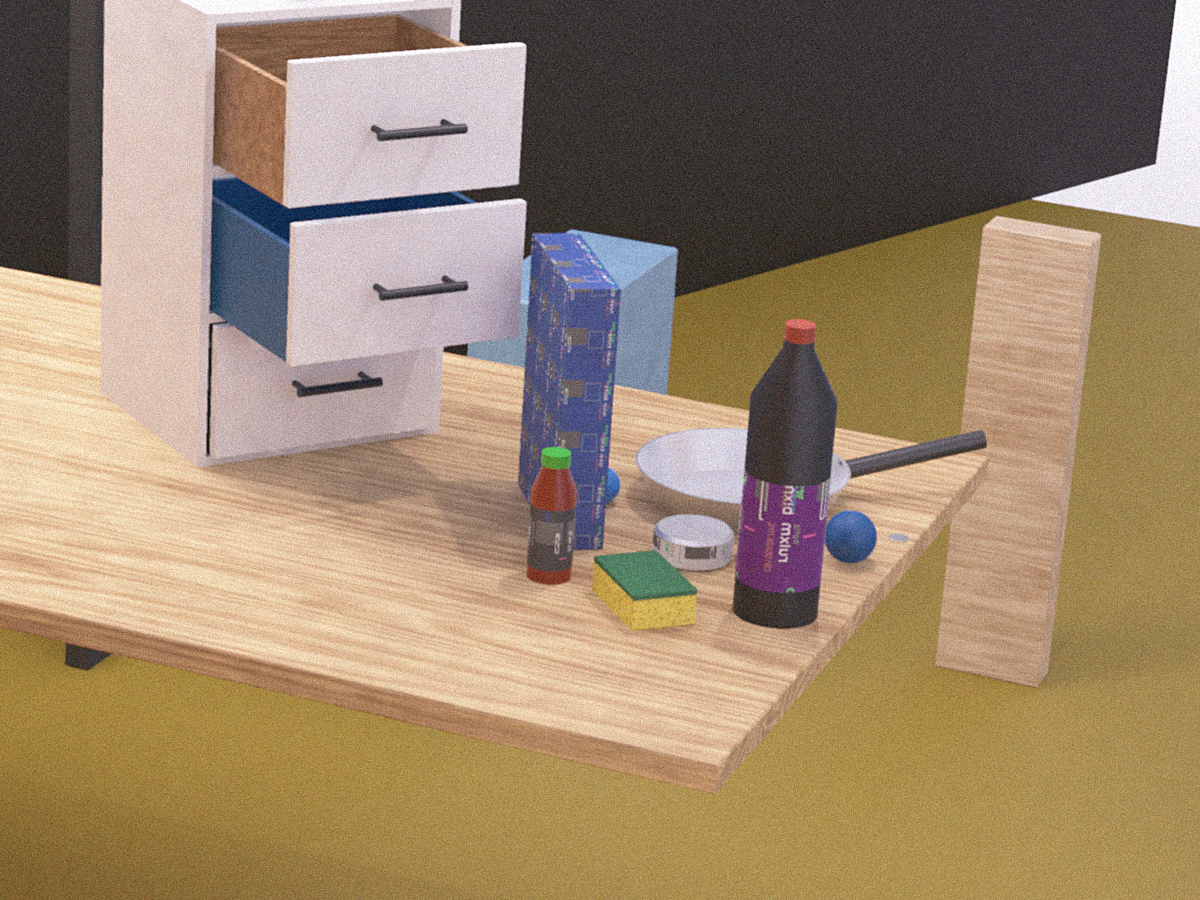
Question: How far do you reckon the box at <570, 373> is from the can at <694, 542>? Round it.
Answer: 0.2 m

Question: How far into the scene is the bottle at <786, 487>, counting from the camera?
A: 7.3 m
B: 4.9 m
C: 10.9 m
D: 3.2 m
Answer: D

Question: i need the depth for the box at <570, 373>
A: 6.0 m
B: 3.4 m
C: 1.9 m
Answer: B

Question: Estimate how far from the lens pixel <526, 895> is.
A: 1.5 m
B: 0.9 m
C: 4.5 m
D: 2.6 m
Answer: C

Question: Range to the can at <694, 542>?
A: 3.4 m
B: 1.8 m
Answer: A

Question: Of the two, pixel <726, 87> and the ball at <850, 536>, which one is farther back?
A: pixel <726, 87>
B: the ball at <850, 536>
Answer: A

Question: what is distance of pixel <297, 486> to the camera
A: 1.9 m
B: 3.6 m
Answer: B

